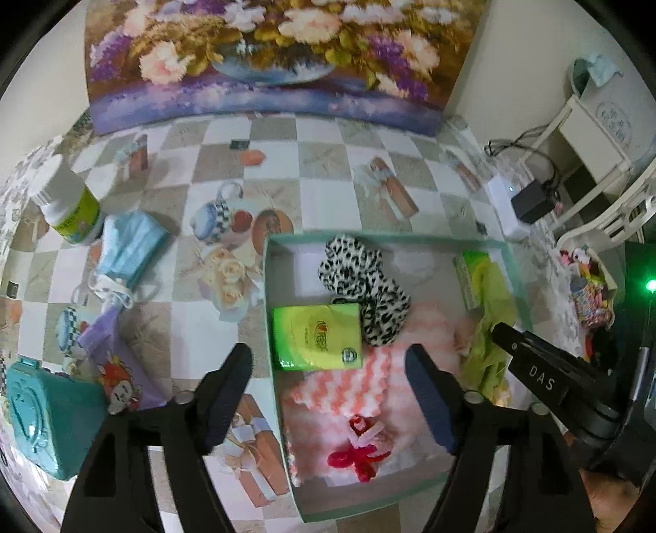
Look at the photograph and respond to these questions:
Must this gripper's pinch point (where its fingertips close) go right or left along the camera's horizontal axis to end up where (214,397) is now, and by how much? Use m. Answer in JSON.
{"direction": "left", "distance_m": 0.037}

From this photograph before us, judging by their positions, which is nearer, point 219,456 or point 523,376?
point 523,376

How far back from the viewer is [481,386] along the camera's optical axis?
18.2 cm

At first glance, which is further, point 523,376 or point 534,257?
point 534,257

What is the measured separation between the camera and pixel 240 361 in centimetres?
9.5

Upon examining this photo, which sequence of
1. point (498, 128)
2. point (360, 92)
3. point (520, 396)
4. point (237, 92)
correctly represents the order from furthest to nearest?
point (498, 128) → point (360, 92) → point (237, 92) → point (520, 396)

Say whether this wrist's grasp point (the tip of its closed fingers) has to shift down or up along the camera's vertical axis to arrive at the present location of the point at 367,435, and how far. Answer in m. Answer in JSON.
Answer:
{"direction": "down", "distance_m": 0.075}

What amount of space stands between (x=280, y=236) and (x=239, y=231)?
5.7 cm

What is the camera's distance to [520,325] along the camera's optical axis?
248 mm

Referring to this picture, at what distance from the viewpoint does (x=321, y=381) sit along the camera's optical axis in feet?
0.589

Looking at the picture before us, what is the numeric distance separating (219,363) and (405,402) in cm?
15.1

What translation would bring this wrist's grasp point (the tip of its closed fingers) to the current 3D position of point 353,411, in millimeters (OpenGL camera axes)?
(20, -62, -39)

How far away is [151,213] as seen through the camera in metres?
0.216

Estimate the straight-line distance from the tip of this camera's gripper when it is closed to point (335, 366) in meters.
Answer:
0.048

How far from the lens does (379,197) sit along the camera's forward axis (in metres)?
0.279

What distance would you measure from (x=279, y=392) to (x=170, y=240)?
0.576 feet

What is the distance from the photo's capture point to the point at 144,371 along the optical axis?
0.527 feet

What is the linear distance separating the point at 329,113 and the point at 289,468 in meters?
0.431

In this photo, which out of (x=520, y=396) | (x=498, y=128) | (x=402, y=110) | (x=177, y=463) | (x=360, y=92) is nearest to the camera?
(x=177, y=463)

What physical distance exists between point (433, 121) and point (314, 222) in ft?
1.014

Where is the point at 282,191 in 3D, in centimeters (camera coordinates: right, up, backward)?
(-4.7, 9.7, -25.5)

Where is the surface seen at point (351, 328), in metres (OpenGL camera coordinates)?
(0.017, -0.033, -0.176)

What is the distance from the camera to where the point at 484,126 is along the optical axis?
41.7 cm

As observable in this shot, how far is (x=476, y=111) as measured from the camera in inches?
15.36

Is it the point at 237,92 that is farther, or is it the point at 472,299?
the point at 237,92

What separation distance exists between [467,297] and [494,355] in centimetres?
7.9

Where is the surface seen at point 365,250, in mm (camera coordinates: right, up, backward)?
(29, 24, -192)
